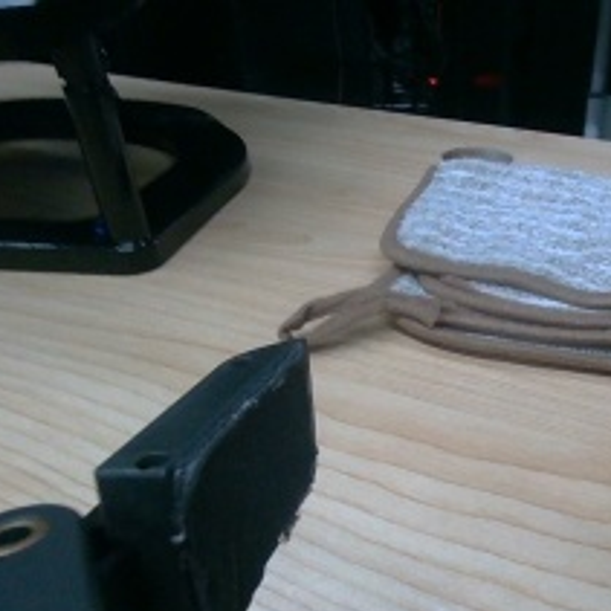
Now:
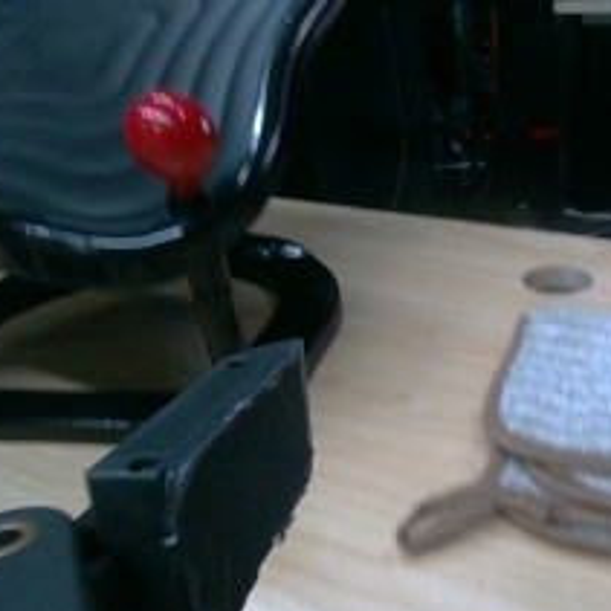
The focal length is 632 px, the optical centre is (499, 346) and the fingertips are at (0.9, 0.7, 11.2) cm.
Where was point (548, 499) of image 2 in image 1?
[439, 303]
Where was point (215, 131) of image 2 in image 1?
out of view
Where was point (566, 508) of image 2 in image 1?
[457, 312]
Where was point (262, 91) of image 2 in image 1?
out of view
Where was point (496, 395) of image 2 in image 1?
[397, 223]
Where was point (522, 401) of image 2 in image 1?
[422, 226]
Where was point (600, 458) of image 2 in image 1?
[496, 270]
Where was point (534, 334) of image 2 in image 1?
[442, 177]
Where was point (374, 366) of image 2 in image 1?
[277, 214]
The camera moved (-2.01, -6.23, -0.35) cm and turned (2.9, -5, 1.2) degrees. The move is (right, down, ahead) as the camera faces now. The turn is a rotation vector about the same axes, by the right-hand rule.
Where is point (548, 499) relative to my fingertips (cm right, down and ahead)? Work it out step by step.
In image 1: (439, 303)
Lens distortion: small
With the camera's turn undone = (439, 303) rotated by (-2.9, 5, -1.2) degrees = (494, 336)
Shift in y = 336 - 499 = -163 px
Pixels from centre = 336 - 346 = -10 px
Depth = (focal length * move down - pixels from centre * move ahead) / shift = (632 * (-6.23) - (-10) * (-0.35)) / (-163) = (-3937.36 - 3.5) / (-163) = -3940.86 / (-163) = 24.2 cm
Right of the camera = (x - centre x) * depth / focal length = (548 - 499) * 24.2 / 632 = 1.9 cm
Down from the camera = (y - centre y) * depth / focal length = (499 - 346) * 24.2 / 632 = 5.9 cm
From the fingertips = (right, down, depth) - fingertips = (1.9, 5.9, 24.2) - (0.9, 0.7, 11.2) = (1.0, 5.2, 13.0) cm
Between the fingers? no
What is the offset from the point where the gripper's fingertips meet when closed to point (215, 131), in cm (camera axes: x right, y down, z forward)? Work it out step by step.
In image 1: out of view, so can't triangulate
Depth ~ 23.7 cm
Right of the camera = (x - centre x) * depth / focal length = (215 - 499) * 23.7 / 632 = -10.7 cm
Down from the camera = (y - centre y) * depth / focal length = (131 - 346) * 23.7 / 632 = -8.1 cm
From the fingertips = (right, down, depth) - fingertips = (-10.7, -8.1, 23.7) - (0.9, 0.7, 11.2) = (-11.6, -8.8, 12.5) cm
Between the fingers? no
